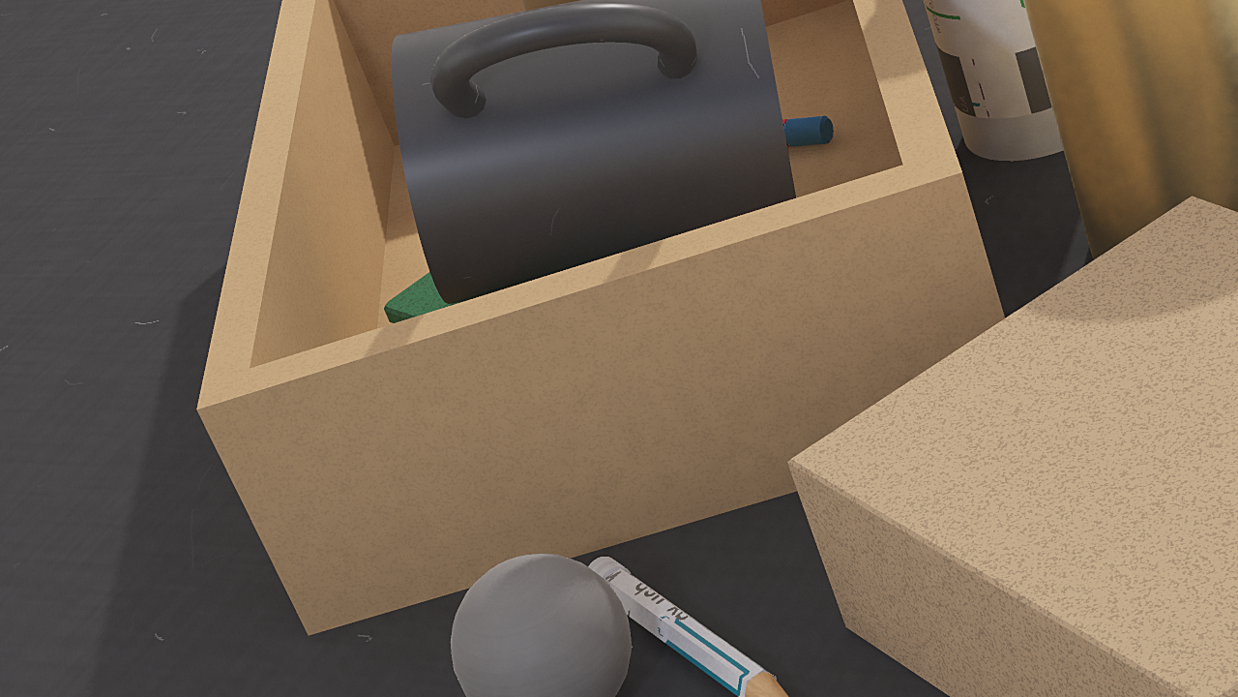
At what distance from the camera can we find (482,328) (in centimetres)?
62.5

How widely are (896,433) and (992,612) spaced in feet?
0.202

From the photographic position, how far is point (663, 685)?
0.602 metres

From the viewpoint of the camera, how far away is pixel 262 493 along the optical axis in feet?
2.122

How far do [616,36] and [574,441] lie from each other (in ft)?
0.339

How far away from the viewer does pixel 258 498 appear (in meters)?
0.648

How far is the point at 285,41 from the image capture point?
833 mm

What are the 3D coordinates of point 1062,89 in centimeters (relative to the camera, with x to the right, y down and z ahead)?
(11.6, -6.8, 65.8)

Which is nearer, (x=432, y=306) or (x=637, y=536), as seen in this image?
(x=637, y=536)

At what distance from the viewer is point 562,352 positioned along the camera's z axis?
0.629 m

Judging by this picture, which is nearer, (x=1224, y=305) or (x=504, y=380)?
(x=1224, y=305)

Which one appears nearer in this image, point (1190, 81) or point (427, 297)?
point (1190, 81)

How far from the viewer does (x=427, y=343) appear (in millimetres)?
626

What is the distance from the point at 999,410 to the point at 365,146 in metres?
0.358

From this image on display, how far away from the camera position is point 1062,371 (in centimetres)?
56.6

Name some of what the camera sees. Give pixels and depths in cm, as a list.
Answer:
- mug [583, 134]: 65.9 cm

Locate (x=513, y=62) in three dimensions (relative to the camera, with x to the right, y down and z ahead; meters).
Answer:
(-0.028, -0.076, 0.667)
